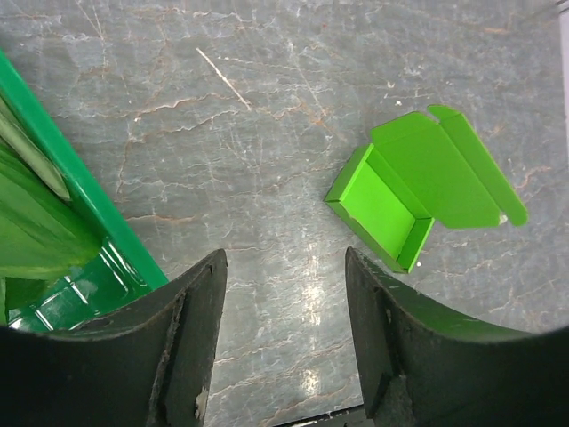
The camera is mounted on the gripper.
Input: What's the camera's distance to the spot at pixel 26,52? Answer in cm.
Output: About 23.9 cm
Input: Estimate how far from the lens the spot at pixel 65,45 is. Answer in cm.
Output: About 25.1 cm
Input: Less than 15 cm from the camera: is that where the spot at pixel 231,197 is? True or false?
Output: False
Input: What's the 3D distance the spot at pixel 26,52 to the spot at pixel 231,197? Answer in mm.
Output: About 178 mm
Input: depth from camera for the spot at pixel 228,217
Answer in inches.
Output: About 12.0 in
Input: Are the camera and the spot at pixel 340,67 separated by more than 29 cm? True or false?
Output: True
